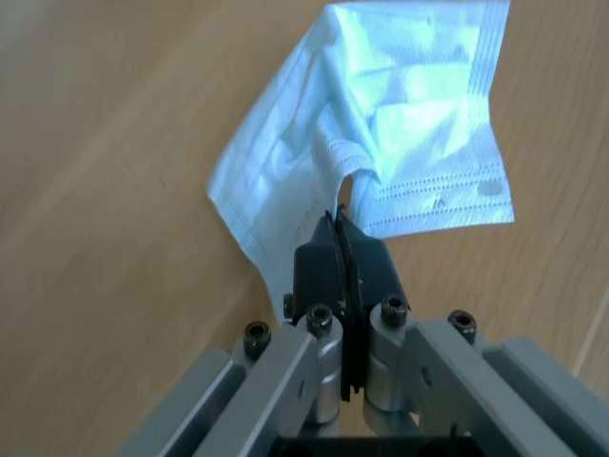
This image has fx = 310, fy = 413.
Prompt: Which one is deeper in the image, the surface at [587, 47] or the surface at [265, 406]?
Response: the surface at [587, 47]

Prompt: Is the separation between the surface at [527, 166] and the camera under 300 mm? Answer yes or no.
Response: yes

Prompt: Give the depth of the pale face mask @ [381, 143] relative to the camera. (in mm) No need to be exact.
Response: about 171 mm

Prompt: Tell me by how much the surface at [195, 31] is farther from the camera than the surface at [556, 288]. (in mm) No need to be exact.
Response: about 86 mm

Prompt: Which one is closer to the lens, the surface at [314, 48] or the surface at [102, 129], in this image?
Response: the surface at [314, 48]

Prompt: What's the as-the-crow-flies distance from the surface at [314, 48] to the pale face mask @ [381, 143] in mm? No need to be exact.
Response: about 58 mm

